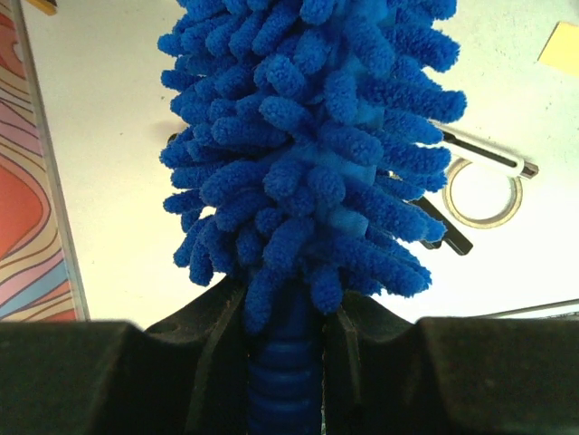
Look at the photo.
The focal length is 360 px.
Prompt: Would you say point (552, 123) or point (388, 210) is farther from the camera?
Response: point (552, 123)

